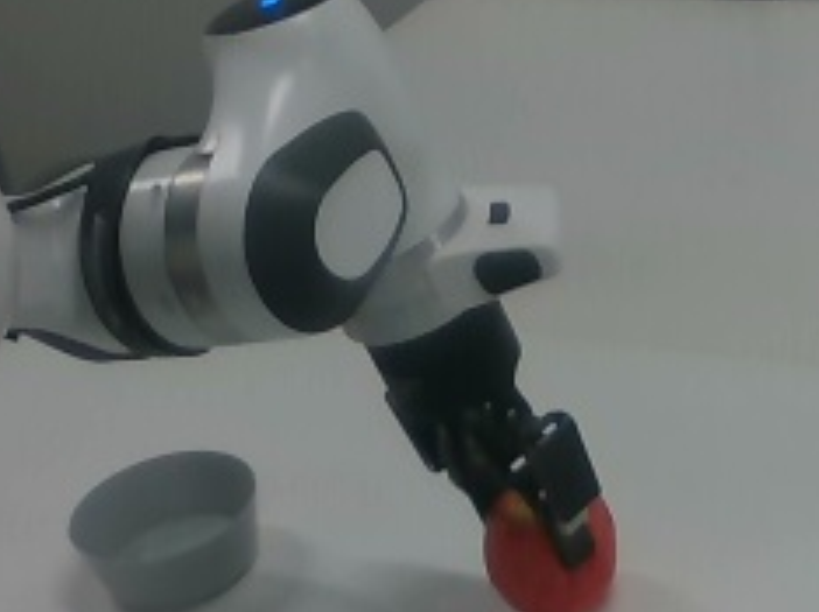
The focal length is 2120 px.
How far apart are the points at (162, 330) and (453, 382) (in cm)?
16.9
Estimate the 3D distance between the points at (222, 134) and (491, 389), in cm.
21.4
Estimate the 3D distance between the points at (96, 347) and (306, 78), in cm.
16.7
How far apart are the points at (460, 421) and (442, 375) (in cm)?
5.9
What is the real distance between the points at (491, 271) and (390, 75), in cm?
10.9
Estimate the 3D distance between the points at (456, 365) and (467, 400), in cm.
2.2
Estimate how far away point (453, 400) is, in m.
1.103
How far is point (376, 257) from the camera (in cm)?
98.4
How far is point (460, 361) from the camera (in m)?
1.093
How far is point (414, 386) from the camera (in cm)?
110.2
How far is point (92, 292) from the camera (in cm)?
99.0
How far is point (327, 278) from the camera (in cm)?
96.0
